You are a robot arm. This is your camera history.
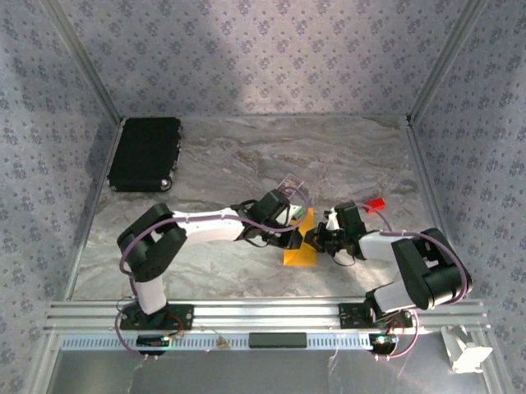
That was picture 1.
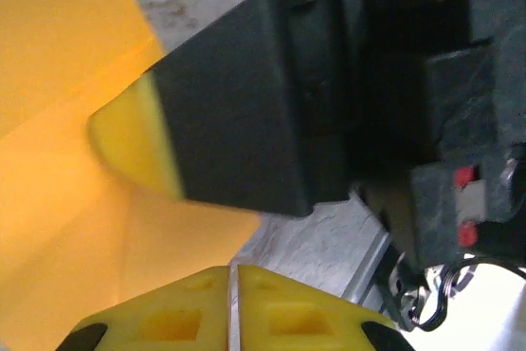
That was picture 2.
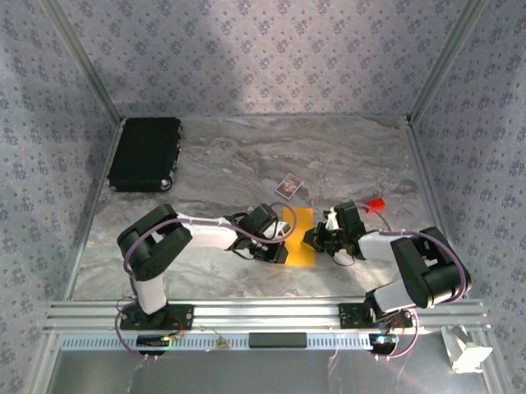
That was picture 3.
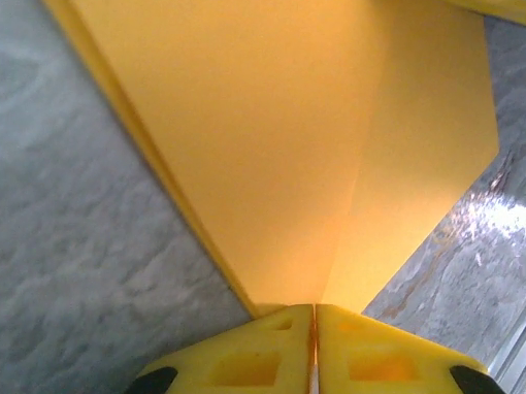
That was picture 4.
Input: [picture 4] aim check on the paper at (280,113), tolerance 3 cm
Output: Nope
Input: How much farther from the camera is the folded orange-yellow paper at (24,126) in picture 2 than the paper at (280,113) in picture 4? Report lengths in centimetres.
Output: 3.3
